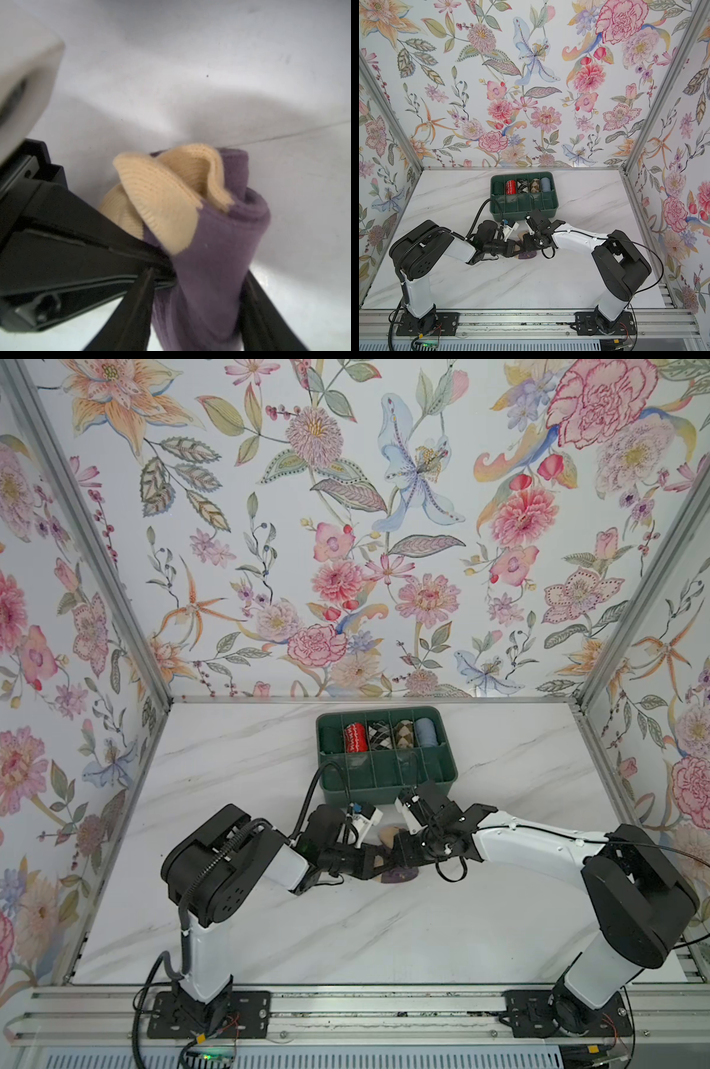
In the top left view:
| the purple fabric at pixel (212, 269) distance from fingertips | 22 millimeters |
